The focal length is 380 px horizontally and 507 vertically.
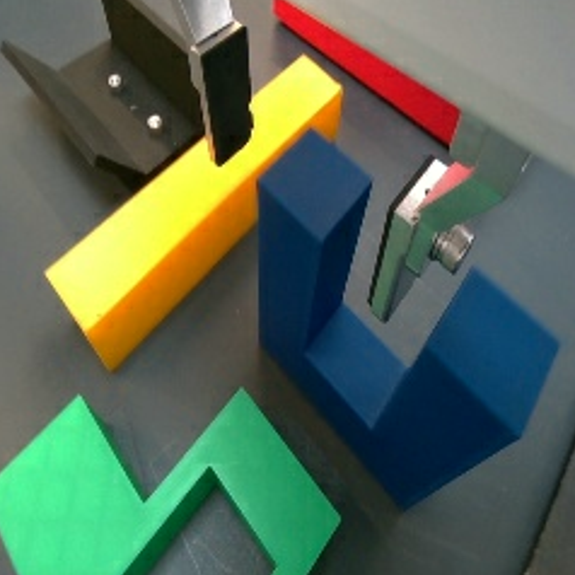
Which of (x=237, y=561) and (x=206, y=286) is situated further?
(x=206, y=286)

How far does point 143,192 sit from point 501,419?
0.189 meters

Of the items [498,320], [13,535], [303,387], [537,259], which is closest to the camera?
[498,320]

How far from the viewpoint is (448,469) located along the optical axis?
0.445 ft

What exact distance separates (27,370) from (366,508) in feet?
0.619

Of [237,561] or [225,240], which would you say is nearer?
[237,561]

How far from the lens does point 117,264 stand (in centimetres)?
19.0

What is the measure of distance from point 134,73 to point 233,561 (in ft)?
0.909

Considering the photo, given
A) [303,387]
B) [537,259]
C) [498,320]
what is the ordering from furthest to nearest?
[537,259] → [303,387] → [498,320]

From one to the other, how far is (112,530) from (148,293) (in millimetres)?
86

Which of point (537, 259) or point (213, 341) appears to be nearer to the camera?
point (213, 341)

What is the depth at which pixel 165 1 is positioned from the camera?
35.7 cm

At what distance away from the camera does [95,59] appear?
305mm

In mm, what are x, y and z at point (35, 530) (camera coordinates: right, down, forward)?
(-100, 73, 146)

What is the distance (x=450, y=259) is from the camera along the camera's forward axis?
0.387 feet

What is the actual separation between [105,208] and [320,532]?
0.204 m

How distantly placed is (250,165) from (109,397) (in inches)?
4.93

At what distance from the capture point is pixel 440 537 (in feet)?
0.598

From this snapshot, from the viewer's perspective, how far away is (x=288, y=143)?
0.239 m

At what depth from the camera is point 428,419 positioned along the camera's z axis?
0.423 feet

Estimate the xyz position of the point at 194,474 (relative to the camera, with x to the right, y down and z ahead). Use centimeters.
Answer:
(-4.0, 6.0, 15.9)

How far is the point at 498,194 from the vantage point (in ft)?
0.299

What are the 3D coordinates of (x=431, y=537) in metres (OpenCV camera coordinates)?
(0.070, 0.091, 0.182)
